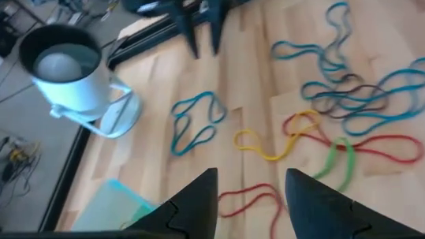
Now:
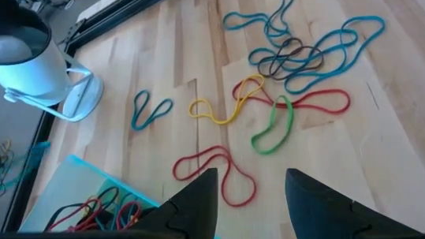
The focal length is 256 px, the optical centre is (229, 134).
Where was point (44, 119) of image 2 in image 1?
[81, 133]
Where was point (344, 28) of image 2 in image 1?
[411, 67]
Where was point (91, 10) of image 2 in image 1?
[133, 27]
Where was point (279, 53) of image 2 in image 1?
[336, 89]
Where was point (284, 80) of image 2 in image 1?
[342, 119]
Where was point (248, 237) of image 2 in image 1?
out of view
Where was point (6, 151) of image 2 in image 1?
[34, 151]
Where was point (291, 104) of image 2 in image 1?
[351, 147]
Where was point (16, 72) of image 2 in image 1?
[65, 90]
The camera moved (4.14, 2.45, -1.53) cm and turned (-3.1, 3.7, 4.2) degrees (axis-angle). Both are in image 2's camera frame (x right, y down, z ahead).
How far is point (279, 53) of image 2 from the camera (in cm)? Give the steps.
Match in image 1: (336, 89)
Lens distortion: small
Without the rotation = (336, 89) rotated by (3.1, -3.7, -4.2) degrees = (314, 69)
Shift in x = 314 - 279 = 35 px
Pixels from centre = 314 - 229 = 85 px
Depth = (focal length * move right - pixels from centre * move ahead) / shift = (256 * 4.14 - 85 * (-1.53)) / 35 = (1059.84 - (-130.05)) / 35 = 1189.89 / 35 = 34.0 cm
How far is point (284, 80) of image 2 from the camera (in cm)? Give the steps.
Match in image 1: (342, 119)
Lens distortion: small
Without the rotation = (342, 119) rotated by (3.1, -3.7, -4.2) degrees = (321, 98)
Shift in x = 321 - 284 = 37 px
Pixels from centre = 321 - 229 = 92 px
Depth = (focal length * move right - pixels from centre * move ahead) / shift = (256 * 4.14 - 92 * (-1.53)) / 37 = (1059.84 - (-140.76)) / 37 = 1200.6 / 37 = 32.4 cm
